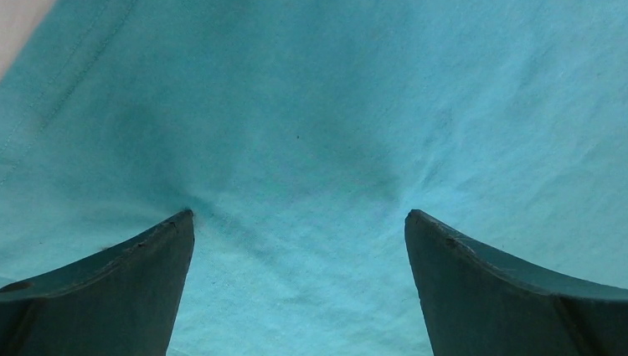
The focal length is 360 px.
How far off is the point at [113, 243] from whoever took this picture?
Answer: It's roughly 5.9 in from the lens.
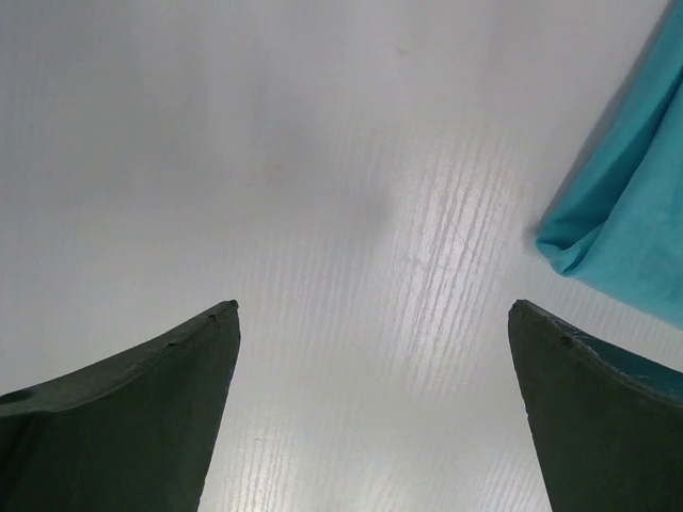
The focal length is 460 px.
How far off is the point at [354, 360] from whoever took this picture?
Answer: It's roughly 9.0 in from the lens.
